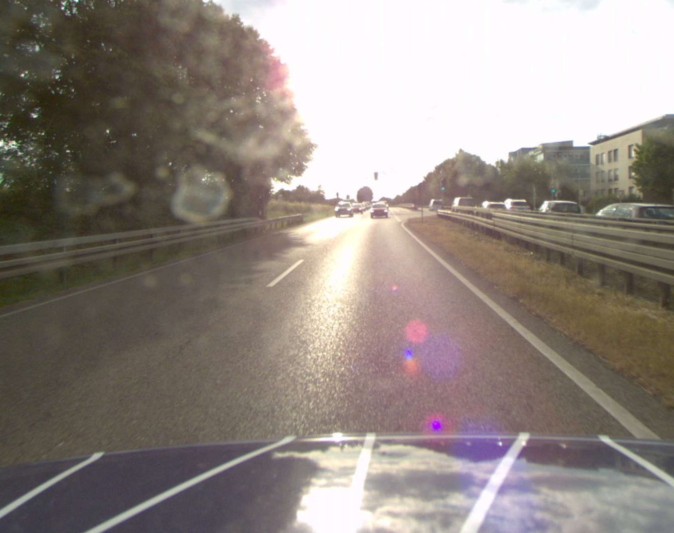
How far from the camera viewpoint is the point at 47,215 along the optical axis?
1497 centimetres

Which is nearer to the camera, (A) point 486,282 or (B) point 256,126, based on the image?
(A) point 486,282

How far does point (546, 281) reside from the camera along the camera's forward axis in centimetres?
885

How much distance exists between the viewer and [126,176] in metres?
19.4

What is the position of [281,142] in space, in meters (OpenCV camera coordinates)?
(-3.69, -8.59, 30.78)

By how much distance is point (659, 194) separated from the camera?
200 ft

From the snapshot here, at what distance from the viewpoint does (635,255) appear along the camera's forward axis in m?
6.31

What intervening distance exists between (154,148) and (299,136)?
12182mm

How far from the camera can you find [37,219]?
14.3m

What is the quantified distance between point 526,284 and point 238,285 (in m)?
5.79

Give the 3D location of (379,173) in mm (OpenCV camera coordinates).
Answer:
(7434, -15814, 74813)

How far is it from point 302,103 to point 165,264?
24.9m

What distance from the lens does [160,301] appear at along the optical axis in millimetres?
8500

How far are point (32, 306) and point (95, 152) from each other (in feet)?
31.5

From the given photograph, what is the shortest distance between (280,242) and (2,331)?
1331cm

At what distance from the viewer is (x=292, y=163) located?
112 ft

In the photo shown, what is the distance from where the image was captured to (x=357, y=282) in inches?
375

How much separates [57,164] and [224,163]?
1148 centimetres

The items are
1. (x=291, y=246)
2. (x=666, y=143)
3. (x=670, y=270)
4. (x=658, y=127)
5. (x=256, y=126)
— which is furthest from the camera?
(x=658, y=127)

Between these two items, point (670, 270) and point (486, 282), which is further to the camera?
point (486, 282)

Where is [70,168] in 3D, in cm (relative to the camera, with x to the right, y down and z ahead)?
(-839, -318, 1484)

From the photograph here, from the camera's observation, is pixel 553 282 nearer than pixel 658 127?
Yes

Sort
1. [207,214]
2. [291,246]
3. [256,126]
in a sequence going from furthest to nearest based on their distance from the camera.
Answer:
1. [207,214]
2. [256,126]
3. [291,246]
